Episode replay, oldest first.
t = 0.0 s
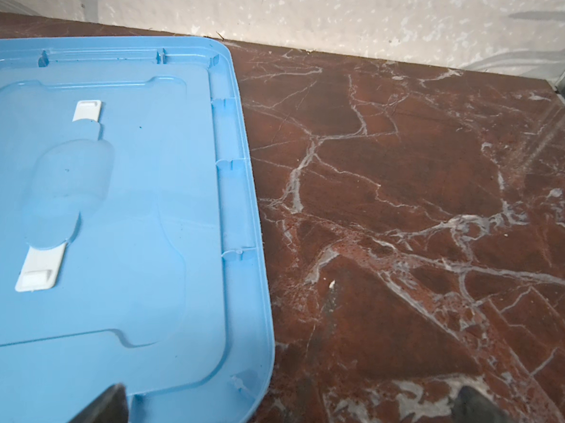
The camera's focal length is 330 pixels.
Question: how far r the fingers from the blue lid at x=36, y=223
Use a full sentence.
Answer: The straight-line distance between the gripper tips and the blue lid at x=36, y=223 is 7.5in.

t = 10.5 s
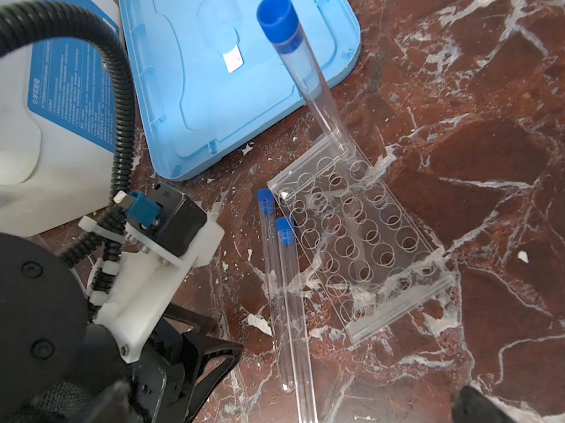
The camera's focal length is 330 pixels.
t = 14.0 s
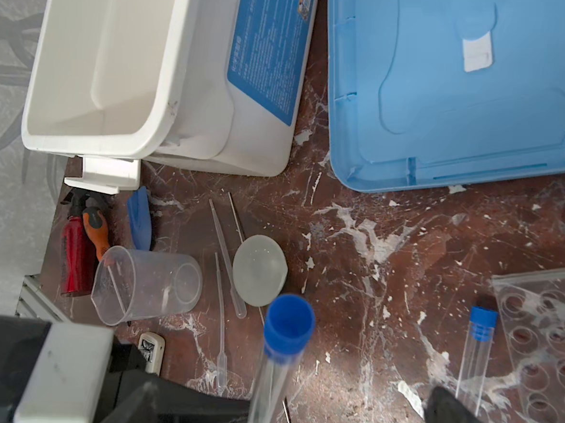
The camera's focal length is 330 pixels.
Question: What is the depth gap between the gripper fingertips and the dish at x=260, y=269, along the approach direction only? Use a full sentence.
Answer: Along where the gripper points, the separation between its tips and the dish at x=260, y=269 is 8.4in.

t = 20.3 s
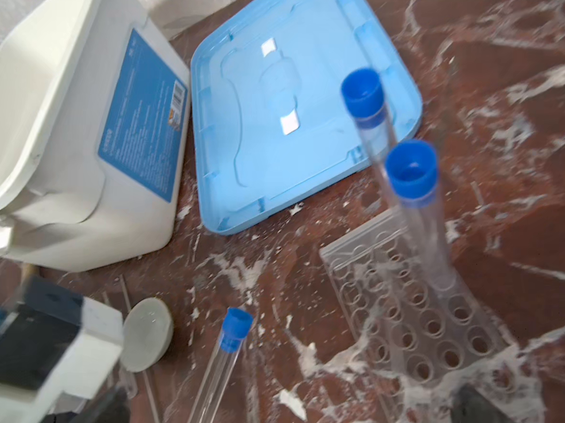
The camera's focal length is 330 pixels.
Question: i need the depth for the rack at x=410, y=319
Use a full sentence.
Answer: The z-distance from the camera to the rack at x=410, y=319 is 9.2in.

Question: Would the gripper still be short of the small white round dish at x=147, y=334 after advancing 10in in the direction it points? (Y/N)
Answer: N

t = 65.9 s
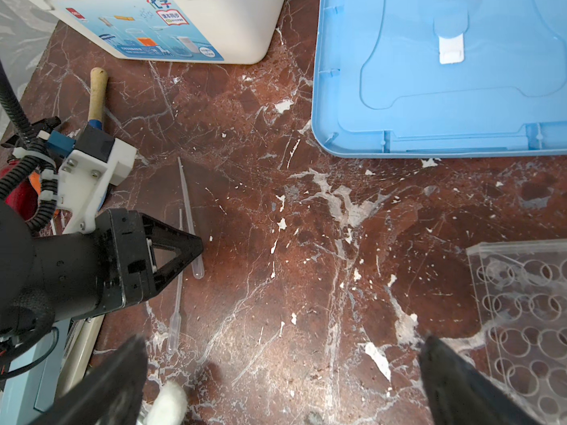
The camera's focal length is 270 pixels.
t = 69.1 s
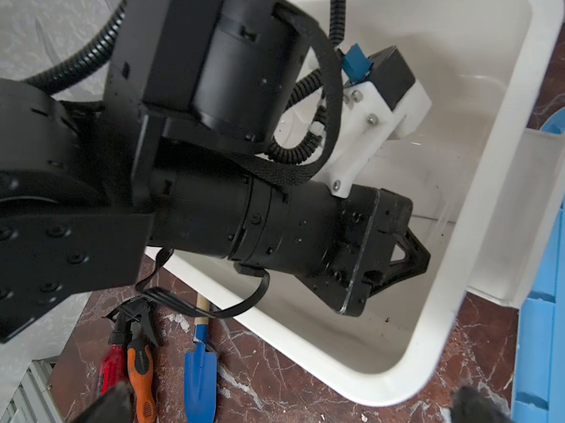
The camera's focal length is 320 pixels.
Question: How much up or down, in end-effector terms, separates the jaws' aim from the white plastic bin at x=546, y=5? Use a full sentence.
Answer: In the tool frame, the up-or-down offset from the tool line to the white plastic bin at x=546, y=5 is 4.1in up.

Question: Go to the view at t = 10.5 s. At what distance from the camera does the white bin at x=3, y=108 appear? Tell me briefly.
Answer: The camera depth at the white bin at x=3, y=108 is 10.5in.

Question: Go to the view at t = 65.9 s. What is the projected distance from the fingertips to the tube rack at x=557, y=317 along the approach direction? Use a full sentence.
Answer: The tube rack at x=557, y=317 lies ahead of the gripper tips, along the gripper axis, by 2.6in.

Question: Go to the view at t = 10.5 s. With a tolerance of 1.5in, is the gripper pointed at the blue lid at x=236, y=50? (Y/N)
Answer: N

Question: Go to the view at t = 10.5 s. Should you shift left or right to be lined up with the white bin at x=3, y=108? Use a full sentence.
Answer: With the gripper as reference, the white bin at x=3, y=108 sits to the left.

